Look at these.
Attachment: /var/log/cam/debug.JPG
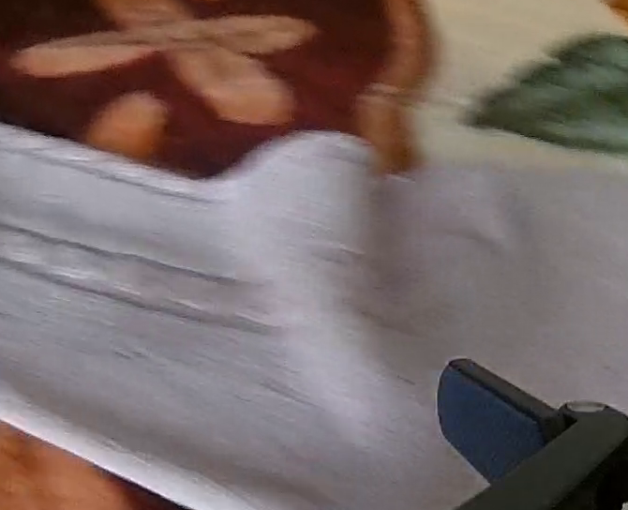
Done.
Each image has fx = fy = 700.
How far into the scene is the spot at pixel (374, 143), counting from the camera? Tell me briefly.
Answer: Roughly 32.8 cm from the viewpoint.
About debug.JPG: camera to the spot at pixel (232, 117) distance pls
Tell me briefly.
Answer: That's 32.7 cm.
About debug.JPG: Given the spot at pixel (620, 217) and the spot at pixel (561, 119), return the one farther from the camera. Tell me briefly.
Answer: I think the spot at pixel (561, 119).
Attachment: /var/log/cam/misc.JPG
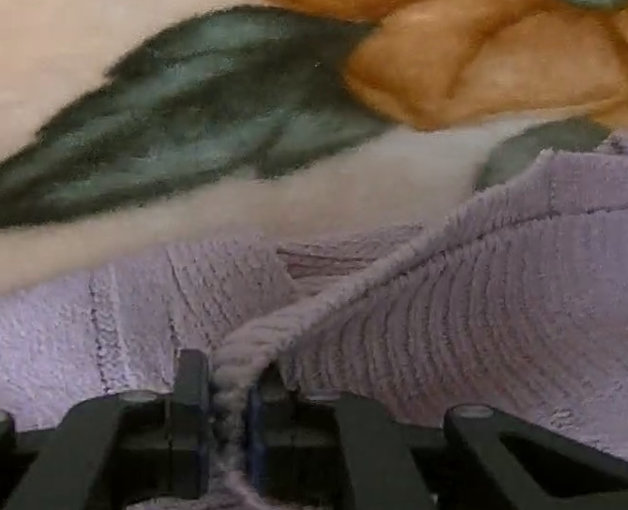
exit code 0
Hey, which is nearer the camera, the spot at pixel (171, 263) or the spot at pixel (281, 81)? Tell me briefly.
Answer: The spot at pixel (171, 263), it seems.
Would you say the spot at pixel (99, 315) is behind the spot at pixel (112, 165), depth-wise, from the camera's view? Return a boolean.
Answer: False
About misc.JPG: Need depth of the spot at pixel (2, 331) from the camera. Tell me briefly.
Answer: 18.1 cm, roughly.
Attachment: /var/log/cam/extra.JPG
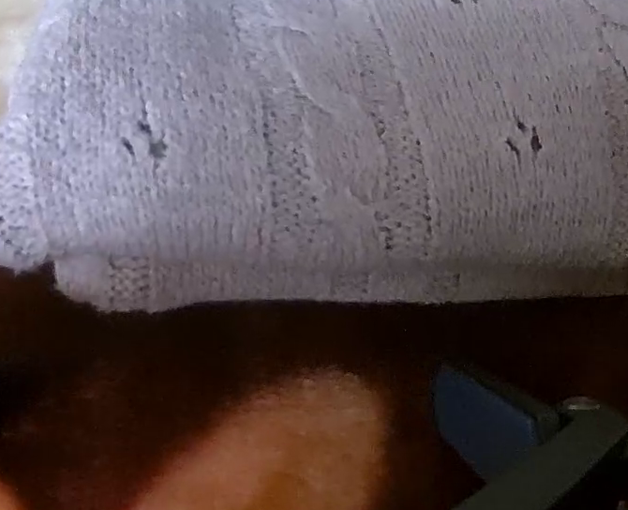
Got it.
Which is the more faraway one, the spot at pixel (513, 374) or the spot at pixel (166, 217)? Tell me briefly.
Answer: The spot at pixel (513, 374) is further away.
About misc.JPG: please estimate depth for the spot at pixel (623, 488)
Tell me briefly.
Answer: Looks like 7.8 cm.
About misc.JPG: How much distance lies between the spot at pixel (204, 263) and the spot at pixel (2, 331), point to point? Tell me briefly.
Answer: Looks like 6.2 cm.
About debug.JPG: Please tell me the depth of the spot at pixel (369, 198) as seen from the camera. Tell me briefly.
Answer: 25.7 cm from the camera.
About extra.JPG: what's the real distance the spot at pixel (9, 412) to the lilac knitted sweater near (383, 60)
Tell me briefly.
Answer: About 11.3 cm.
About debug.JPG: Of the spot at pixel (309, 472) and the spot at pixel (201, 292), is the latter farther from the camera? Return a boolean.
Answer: True
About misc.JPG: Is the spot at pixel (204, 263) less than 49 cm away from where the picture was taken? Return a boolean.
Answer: True
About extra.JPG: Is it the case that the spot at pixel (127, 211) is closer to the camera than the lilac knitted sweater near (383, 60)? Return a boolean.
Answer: True
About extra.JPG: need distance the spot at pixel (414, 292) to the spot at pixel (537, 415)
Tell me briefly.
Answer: About 5.6 cm, straight-line.
